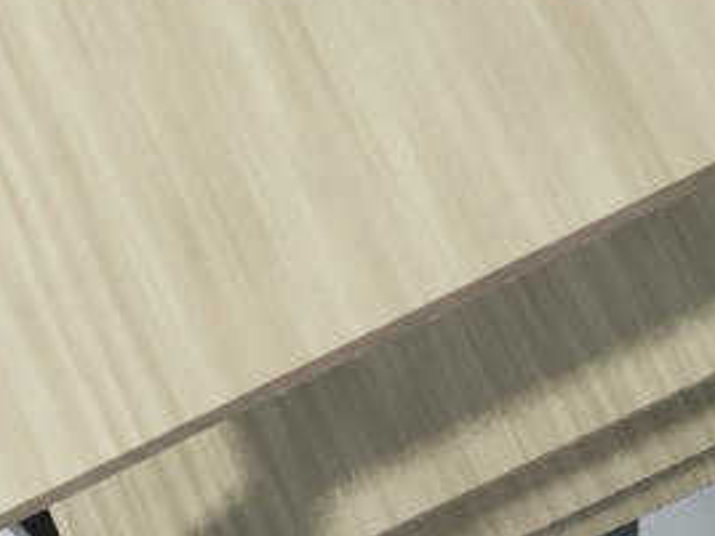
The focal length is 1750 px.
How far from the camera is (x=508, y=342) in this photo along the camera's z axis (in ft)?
1.437

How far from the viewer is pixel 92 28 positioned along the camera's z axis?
0.237 metres

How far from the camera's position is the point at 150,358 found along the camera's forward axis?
0.744 ft

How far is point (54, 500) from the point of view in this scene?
0.763 ft

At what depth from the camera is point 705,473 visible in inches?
33.34

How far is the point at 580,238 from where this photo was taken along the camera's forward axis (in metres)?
0.227

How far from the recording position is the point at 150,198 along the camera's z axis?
231mm
